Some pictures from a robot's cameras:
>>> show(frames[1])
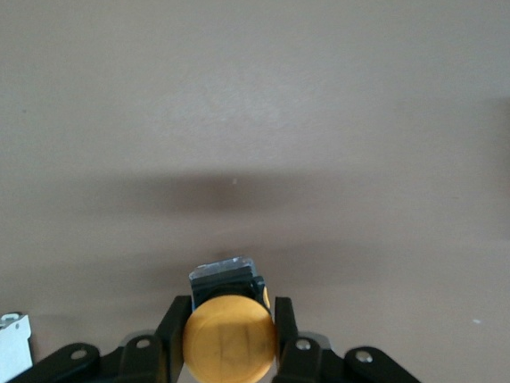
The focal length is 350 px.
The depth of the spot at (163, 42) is 0.239 m.
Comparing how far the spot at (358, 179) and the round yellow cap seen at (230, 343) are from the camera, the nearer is the round yellow cap seen at (230, 343).
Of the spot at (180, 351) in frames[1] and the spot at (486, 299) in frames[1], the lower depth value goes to the spot at (180, 351) in frames[1].
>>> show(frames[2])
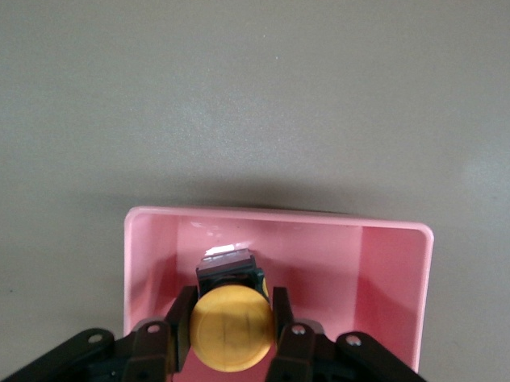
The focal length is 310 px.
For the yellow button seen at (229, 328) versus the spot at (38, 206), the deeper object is the spot at (38, 206).
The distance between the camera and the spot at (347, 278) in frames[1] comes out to 0.268 m.
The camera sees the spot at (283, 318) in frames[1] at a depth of 0.136 m.
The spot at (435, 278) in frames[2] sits 0.219 m from the camera.
